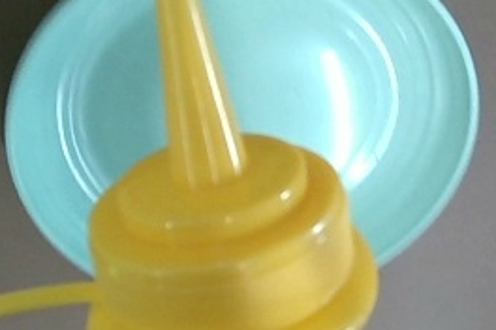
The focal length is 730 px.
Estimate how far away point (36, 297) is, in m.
0.367
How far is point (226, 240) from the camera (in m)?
0.094
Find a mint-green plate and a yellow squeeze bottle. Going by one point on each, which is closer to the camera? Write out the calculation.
Mint-green plate: at (346, 59), depth ≈ 31.6 cm
Yellow squeeze bottle: at (233, 263), depth ≈ 9.2 cm
Compare the depths: 9.2 < 31.6
Closer: yellow squeeze bottle
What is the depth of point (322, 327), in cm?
9.9
